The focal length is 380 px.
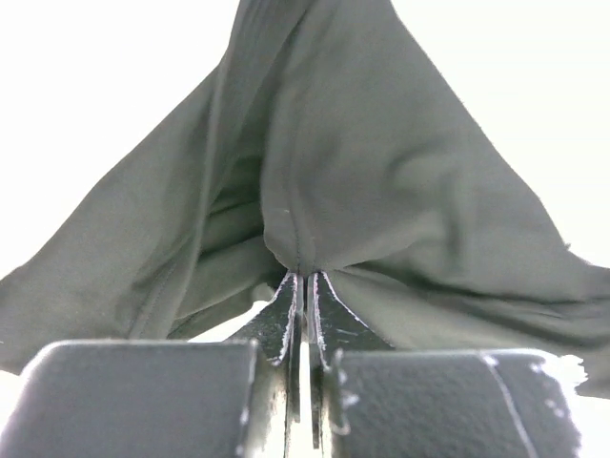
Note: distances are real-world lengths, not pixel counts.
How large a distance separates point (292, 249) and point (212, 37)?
0.115 metres

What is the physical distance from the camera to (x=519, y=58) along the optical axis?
0.778ft

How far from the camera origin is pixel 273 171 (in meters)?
0.205

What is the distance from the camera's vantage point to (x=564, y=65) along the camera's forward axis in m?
0.250

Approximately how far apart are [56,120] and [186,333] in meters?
0.137

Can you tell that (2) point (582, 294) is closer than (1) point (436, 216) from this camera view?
No

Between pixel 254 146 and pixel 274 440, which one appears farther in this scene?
pixel 254 146

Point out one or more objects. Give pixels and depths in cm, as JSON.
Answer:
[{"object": "cloth", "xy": [362, 172], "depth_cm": 22.0}]

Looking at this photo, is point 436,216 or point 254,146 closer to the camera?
point 254,146

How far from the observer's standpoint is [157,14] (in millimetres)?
169

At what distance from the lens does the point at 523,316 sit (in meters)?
0.287

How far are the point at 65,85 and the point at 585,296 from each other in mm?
391

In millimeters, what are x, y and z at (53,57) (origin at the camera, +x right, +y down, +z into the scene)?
(-113, -76, 163)

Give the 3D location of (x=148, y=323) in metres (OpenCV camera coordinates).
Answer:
(-0.092, 0.053, 0.211)

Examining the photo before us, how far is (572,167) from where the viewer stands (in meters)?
0.287

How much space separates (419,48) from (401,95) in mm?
28

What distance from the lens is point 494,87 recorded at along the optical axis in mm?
239

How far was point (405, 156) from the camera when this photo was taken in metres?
0.225
